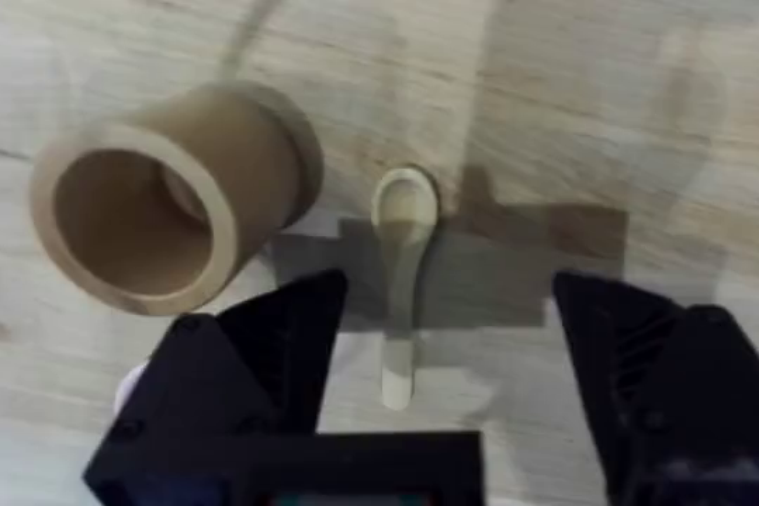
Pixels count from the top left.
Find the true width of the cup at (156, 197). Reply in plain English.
Width-wise, the cup at (156, 197) comes in at 0.055 m.
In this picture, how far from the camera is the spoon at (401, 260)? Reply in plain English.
From where the picture was taken, the spoon at (401, 260) is about 0.204 m away.
